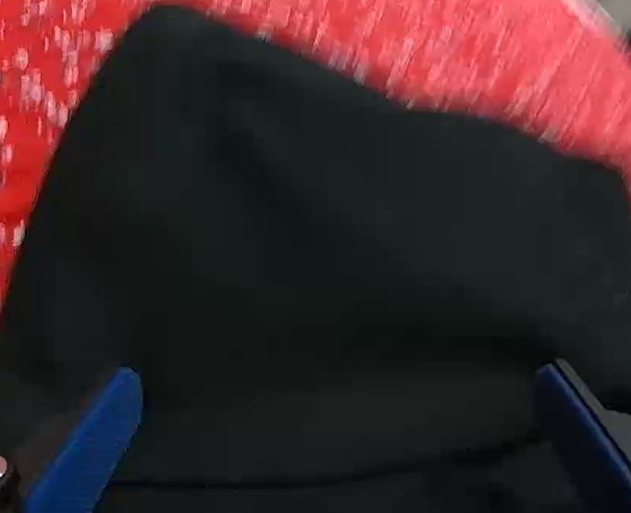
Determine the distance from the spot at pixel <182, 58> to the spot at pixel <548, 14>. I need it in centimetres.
70.6 centimetres
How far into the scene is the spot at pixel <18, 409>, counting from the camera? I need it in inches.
4.4 inches
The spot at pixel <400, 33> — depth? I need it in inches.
14.3 inches
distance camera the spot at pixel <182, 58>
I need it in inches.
7.1 inches
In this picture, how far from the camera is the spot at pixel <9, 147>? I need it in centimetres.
17.1 centimetres
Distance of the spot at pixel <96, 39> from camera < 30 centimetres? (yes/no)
Yes
